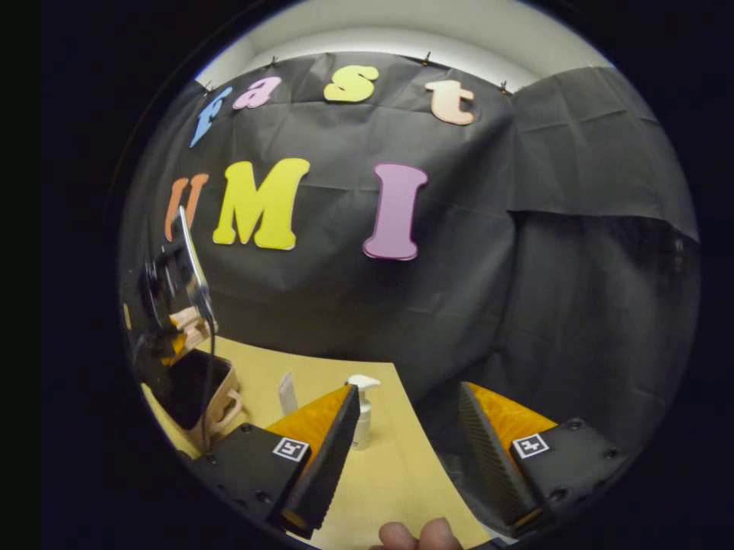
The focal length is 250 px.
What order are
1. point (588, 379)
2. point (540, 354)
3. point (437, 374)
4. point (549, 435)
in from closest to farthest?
point (549, 435)
point (588, 379)
point (540, 354)
point (437, 374)

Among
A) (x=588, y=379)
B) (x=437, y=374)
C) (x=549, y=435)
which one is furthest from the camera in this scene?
(x=437, y=374)

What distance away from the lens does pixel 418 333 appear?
32.22 inches

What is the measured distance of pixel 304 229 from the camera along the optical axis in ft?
2.528

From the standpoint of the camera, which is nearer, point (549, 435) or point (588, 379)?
point (549, 435)

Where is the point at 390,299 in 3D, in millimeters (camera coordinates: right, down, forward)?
(75, 89, 802)

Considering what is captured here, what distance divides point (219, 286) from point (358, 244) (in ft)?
1.681

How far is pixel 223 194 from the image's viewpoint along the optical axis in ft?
2.474

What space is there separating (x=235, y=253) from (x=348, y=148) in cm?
54.0

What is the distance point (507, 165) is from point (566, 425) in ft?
3.395

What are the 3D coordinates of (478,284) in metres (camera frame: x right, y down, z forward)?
(0.380, 0.031, 0.802)

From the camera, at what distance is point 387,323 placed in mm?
811

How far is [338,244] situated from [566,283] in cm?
71.3

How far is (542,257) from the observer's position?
0.679 m

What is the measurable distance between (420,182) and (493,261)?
1.302 ft

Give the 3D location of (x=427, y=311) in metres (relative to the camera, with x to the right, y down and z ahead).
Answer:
(0.202, 0.135, 0.813)

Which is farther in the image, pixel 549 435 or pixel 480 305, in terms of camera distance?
pixel 480 305

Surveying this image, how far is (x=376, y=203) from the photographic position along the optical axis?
0.763 meters

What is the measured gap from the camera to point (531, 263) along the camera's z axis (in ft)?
2.364

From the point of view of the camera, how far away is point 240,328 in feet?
2.596

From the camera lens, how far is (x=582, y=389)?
43.0cm

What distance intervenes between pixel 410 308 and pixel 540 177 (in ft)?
2.335

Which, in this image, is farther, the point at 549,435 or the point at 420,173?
the point at 420,173
